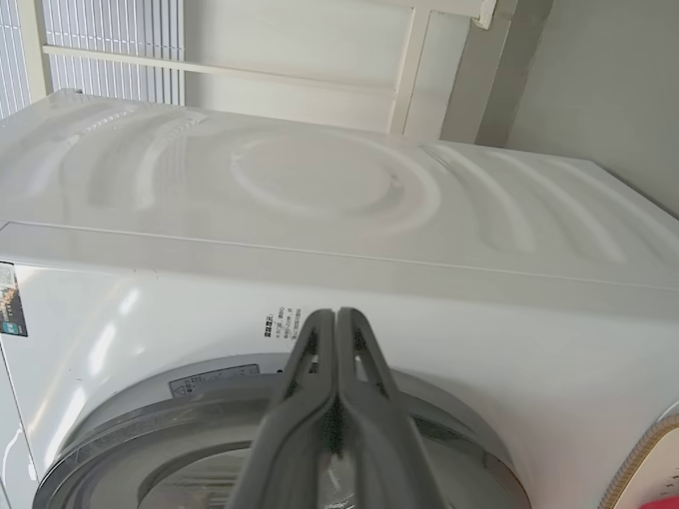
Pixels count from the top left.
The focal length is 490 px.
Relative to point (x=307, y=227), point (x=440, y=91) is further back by 30 in.
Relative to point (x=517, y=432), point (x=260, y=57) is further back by 26 in.
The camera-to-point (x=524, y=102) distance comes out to 41 in.
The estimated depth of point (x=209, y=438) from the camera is 16 in.
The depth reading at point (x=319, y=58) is 44 in.
